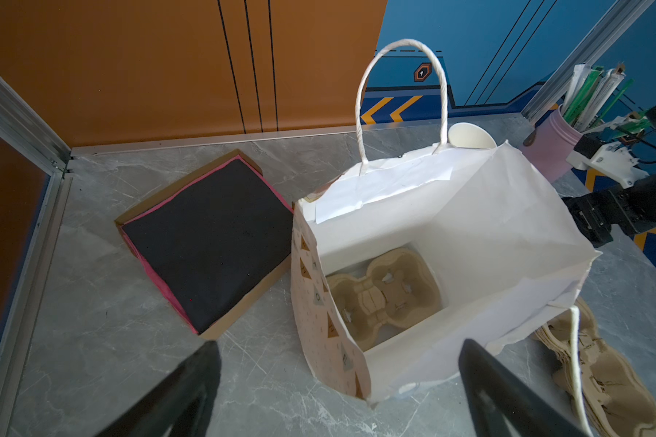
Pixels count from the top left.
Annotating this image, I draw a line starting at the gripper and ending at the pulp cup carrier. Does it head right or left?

Right

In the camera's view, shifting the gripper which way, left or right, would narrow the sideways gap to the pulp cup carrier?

Right

